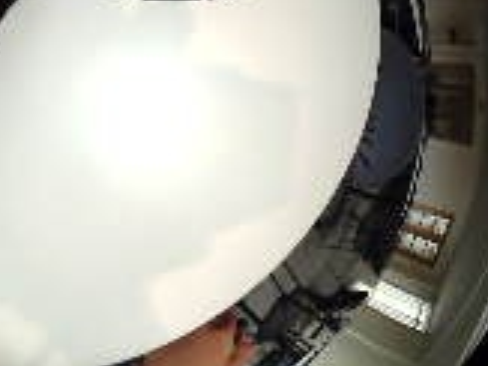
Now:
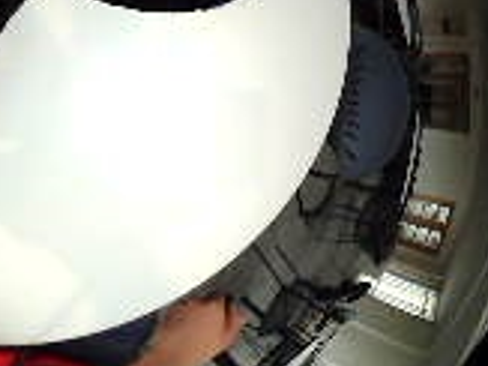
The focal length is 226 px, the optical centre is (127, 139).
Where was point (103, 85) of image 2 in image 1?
[113, 46]
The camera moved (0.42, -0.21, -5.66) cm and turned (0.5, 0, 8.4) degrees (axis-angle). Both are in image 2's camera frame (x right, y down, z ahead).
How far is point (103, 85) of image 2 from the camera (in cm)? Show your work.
In image 1: (113, 46)
Lens distortion: small
With the camera's turn undone = (113, 46) rotated by (-0.5, 0, -8.4) degrees = (100, 51)
Parallax in y = 51 - 85 = -34 px
Pixels from centre = 51 - 139 = -88 px
Depth = (focal length × move down - pixels from centre × move ahead) / parallax = (226 × (-0.21) - (-88) × (-5.66)) / (-34) = (-47.46 - 498.08) / (-34) = -545.54 / (-34) = 16.0 cm
